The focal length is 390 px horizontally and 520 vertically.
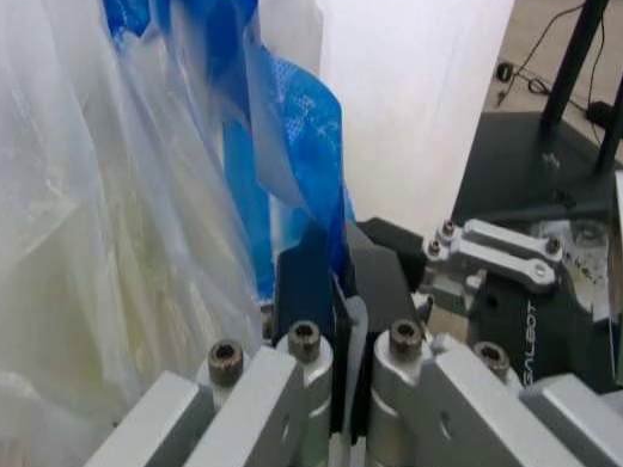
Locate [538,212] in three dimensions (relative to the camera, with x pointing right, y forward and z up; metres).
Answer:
(0.574, 1.007, 0.040)

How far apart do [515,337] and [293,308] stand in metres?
0.133

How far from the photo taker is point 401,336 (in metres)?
0.092

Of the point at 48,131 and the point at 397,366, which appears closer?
the point at 397,366

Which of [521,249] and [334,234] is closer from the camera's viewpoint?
[334,234]

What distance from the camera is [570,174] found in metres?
1.141

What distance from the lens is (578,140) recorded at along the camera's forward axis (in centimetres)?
128.4

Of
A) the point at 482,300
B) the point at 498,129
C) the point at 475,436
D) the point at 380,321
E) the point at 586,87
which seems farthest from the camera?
the point at 586,87

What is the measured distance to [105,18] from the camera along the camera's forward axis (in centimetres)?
20.3

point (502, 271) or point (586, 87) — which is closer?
point (502, 271)

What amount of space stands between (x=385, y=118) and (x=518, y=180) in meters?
0.802

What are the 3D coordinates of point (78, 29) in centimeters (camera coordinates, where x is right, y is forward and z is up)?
(-12.3, 20.0, 8.0)

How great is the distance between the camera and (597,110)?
152.7cm

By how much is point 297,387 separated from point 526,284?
15.4 centimetres

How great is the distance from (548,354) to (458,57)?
0.385m

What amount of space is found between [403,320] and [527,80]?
2130 mm

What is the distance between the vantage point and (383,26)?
0.398 m

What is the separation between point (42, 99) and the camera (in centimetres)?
19.8

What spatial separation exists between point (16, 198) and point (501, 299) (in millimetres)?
253

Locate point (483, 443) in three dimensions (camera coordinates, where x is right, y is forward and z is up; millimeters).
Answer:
(30, 68, -27)

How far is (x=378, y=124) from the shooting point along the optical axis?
454mm

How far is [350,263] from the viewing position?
11.7 cm

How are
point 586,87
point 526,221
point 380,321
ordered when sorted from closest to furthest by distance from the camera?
point 380,321 → point 526,221 → point 586,87
